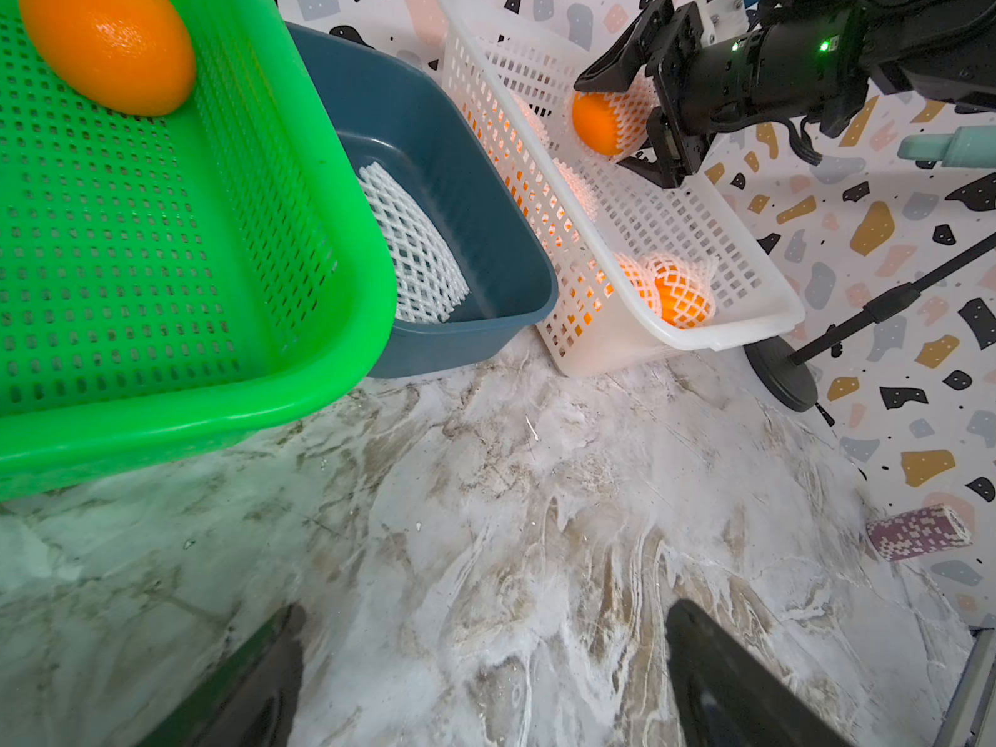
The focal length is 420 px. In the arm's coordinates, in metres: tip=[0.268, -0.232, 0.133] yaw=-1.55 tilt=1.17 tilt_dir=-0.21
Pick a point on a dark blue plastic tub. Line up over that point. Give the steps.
Dark blue plastic tub: at (400, 126)
Going straight down, the gripper lands at: (352, 671)
Error right in the picture ≈ -0.037 m (as if seen from straight overhead; perspective puts the point's pixel right of the landing spot)
Error up in the picture ≈ 0.358 m
Picture right, in the arm's axes = (cos(yaw), sin(yaw)) = (cos(-1.55), sin(-1.55)) = (0.021, -1.000)
Picture up, in the arm's axes = (-sin(yaw), cos(yaw)) = (1.000, 0.021)
Move = error right × picture right + error up × picture up = -0.037 × (0.021, -1.000) + 0.358 × (1.000, 0.021) = (0.357, 0.045) m
New position = tip + move = (0.268, -0.232) + (0.357, 0.045) = (0.625, -0.187) m
Distance to move = √(0.357² + 0.045²) = 0.360 m
Already lined up (within 0.02 m)? 0.360 ≥ 0.02, so no
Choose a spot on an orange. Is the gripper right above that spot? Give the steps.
Orange: at (113, 45)
Going straight down, the gripper lands at: (352, 671)
Error right in the picture ≈ -0.187 m
Error up in the picture ≈ 0.253 m
Picture right, in the arm's axes = (cos(yaw), sin(yaw)) = (cos(-1.55), sin(-1.55)) = (0.021, -1.000)
Picture up, in the arm's axes = (-sin(yaw), cos(yaw)) = (1.000, 0.021)
Move = error right × picture right + error up × picture up = -0.187 × (0.021, -1.000) + 0.253 × (1.000, 0.021) = (0.249, 0.192) m
New position = tip + move = (0.268, -0.232) + (0.249, 0.192) = (0.517, -0.040) m
Distance to move = √(0.249² + 0.192²) = 0.314 m
Lined up (within 0.02 m)? 0.314 ≥ 0.02, so no
